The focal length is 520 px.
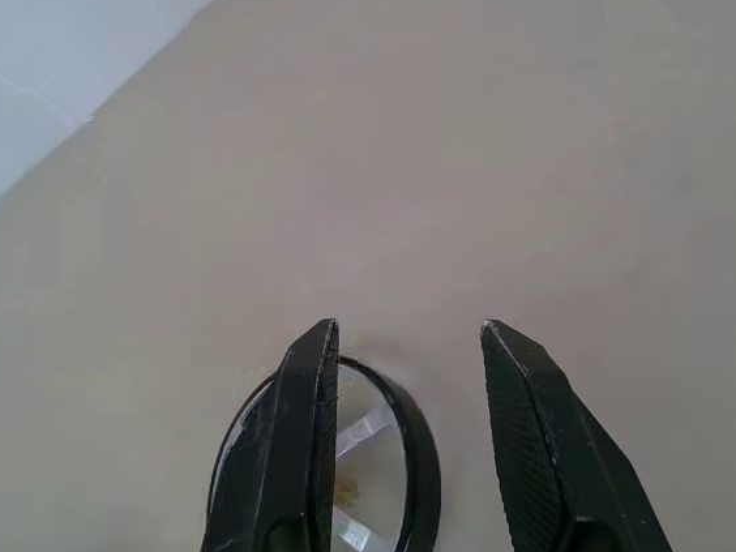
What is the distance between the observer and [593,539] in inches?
2.46

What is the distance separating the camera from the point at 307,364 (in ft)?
0.266

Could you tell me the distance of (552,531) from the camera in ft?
0.215

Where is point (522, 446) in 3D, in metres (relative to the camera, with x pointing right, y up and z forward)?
(0.023, -0.025, 0.077)

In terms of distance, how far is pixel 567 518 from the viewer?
0.063m

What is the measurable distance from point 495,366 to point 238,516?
5.2 cm

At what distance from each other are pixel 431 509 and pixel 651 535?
0.099 metres

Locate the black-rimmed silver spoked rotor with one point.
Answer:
(332, 470)

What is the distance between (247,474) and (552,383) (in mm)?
46

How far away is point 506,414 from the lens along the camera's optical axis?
0.085 meters

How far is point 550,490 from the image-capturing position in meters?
0.067

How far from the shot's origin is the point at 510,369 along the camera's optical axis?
0.280ft

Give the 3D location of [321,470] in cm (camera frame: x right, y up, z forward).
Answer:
(-0.6, -2.7, 7.1)

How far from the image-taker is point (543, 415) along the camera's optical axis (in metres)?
0.072
